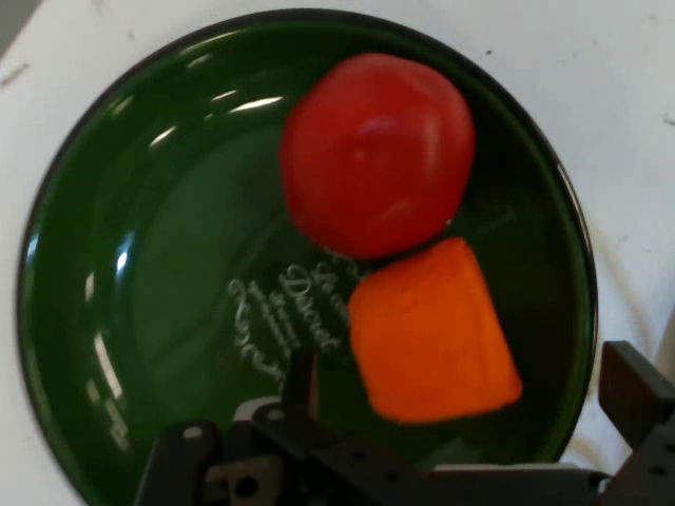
### Tell me the distance between the camera and the dark green plate at (x=136, y=264). I need it in centimeters. Roughly is fine. Spell it out.
twenty-eight centimetres

### Tell me the distance between the camera and the orange carrot chunk at (x=434, y=333). I need it in centimeters. Roughly is fine. Spell it out.
twenty-one centimetres

### Tell me the distance between the camera and the red tomato at (x=374, y=152). I need it in centimeters. Roughly is fine. Spell it out.
twenty centimetres

### Not the length, the width: how wide is the orange carrot chunk at (x=434, y=333) in centimeters? Roughly is fine. Spell it out.
five centimetres

### Give the 3D distance separating the orange carrot chunk at (x=434, y=333) and the dark green plate at (x=136, y=264). I need it in centimeters. Roughly is fine. Spell it out.
fourteen centimetres

### With the gripper opened to 13 centimetres, will the red tomato at (x=374, y=152) fit between the fingers?
yes

